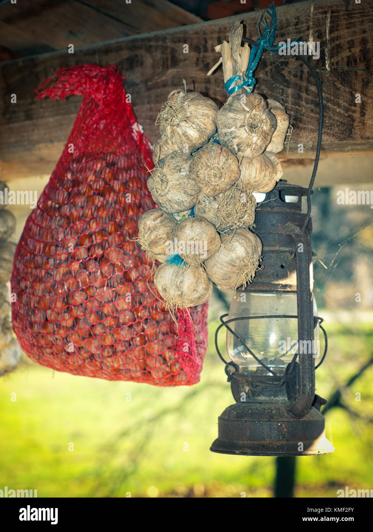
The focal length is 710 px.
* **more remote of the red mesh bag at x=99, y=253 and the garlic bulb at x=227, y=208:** the red mesh bag
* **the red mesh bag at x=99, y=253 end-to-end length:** 32.7cm
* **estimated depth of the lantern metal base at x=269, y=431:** 62.8cm
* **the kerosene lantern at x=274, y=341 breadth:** 10.1cm
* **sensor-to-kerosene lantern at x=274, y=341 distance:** 67.2cm
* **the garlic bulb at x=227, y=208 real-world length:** 5.4cm
